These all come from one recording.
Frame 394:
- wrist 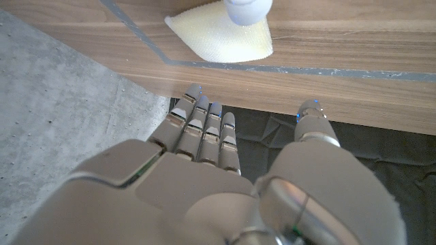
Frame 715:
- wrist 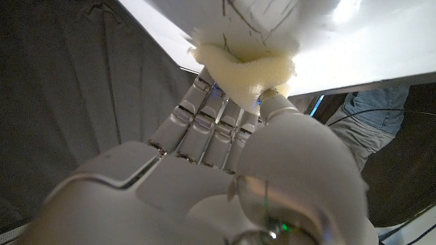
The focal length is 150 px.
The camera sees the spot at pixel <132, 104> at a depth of 0.573 meters.
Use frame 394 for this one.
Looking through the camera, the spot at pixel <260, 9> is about 0.093 meters away.
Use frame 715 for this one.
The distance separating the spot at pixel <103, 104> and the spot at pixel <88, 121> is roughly 0.085 meters.
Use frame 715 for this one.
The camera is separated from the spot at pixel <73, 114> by 0.519 meters.
